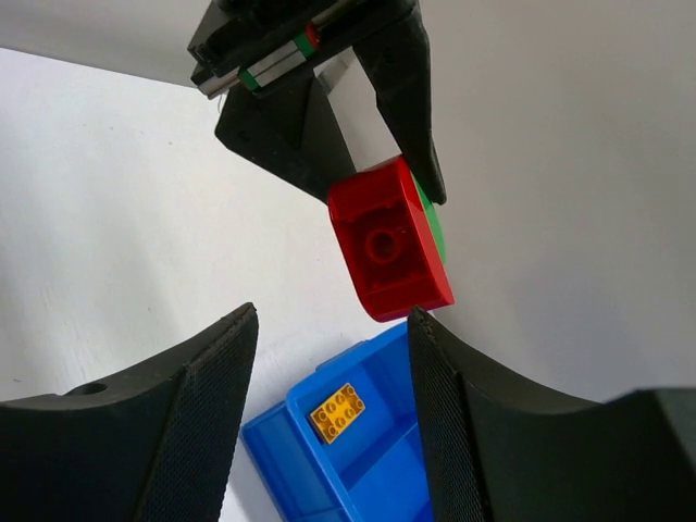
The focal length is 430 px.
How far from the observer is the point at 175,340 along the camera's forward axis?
373 mm

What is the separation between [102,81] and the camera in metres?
0.476

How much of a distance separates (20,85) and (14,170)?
10.8 centimetres

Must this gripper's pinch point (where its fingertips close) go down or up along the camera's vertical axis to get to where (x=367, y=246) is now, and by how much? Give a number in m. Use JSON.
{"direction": "up", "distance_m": 0.025}

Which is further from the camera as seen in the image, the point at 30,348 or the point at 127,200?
the point at 127,200

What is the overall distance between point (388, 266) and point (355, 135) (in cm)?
60.5

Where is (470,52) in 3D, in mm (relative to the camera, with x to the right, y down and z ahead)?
(168, -296, 583)

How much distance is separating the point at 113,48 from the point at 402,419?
567mm

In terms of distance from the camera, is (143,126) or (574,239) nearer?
(143,126)

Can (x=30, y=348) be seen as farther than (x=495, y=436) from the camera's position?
Yes

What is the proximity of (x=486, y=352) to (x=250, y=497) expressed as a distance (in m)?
0.400

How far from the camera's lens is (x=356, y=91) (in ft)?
2.339

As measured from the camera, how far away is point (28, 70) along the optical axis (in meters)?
0.423

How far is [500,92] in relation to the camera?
562 mm

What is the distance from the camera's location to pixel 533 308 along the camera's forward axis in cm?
56.9

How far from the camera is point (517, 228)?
0.570 m

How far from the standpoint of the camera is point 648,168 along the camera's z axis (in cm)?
46.8

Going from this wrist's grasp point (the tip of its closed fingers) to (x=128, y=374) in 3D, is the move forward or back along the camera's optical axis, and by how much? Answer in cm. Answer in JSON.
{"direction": "back", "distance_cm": 6.2}

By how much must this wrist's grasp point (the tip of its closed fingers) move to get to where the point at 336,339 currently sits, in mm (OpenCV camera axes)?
(-7, 67, 345)

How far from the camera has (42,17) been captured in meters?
0.458

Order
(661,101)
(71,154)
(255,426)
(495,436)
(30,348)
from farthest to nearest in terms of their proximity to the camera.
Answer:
(661,101)
(71,154)
(255,426)
(30,348)
(495,436)

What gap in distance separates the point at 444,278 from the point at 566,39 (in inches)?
19.25

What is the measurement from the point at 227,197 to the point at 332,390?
25.4 cm

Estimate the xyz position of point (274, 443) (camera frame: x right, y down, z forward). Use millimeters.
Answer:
(-59, 141, 341)

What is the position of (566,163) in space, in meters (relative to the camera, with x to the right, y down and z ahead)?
(0.268, -0.128, 0.521)

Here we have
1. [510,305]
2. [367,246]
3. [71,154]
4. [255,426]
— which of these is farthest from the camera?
[510,305]

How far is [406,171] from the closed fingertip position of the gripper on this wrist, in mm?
62
